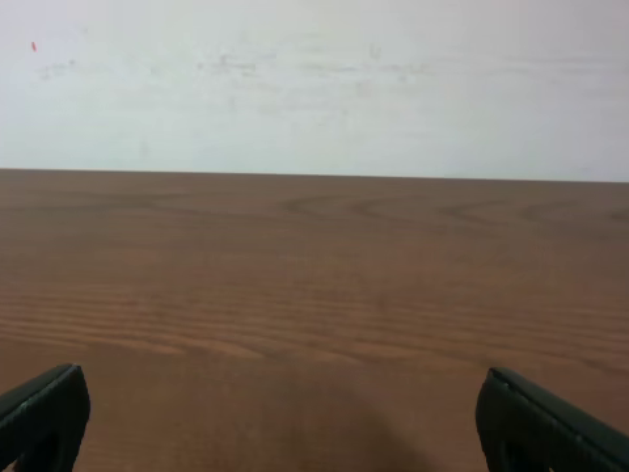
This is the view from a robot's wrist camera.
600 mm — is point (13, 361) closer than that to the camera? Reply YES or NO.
YES
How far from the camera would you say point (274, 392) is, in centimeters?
29.5 cm
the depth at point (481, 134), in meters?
0.620 m
